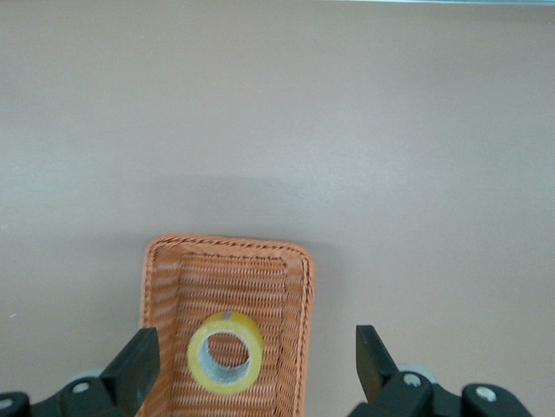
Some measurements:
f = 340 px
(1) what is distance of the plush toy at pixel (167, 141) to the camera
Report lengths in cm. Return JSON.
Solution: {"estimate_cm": null}
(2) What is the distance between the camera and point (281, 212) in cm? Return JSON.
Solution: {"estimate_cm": 53.3}
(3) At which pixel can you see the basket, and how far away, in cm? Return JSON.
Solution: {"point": [299, 287], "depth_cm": 49.2}
